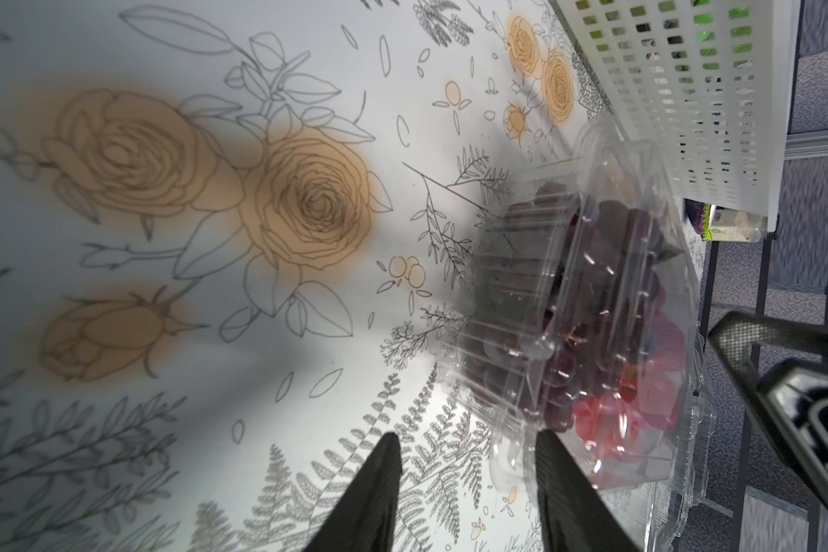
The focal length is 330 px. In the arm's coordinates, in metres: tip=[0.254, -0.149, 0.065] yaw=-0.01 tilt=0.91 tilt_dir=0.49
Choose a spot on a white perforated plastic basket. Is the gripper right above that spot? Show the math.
White perforated plastic basket: at (687, 39)
Spot straight below the gripper: (373, 391)
Gap right in the image ≈ 0.139 m
Gap up in the image ≈ 0.148 m
Image right, in the arm's axes = (cos(yaw), sin(yaw)) = (cos(-0.01), sin(-0.01)) = (1.000, -0.010)
Image up, in the arm's axes = (-sin(yaw), cos(yaw)) = (0.010, 1.000)
Move = gap right × image right + gap up × image up = 0.139 × (1.000, -0.010) + 0.148 × (0.010, 1.000) = (0.140, 0.147) m
Target = tip + move = (0.254, -0.149) + (0.140, 0.147) = (0.394, -0.002) m
Length of the move = √(0.140² + 0.147²) = 0.203 m
Lined up (within 0.02 m)? 0.203 ≥ 0.02, so no
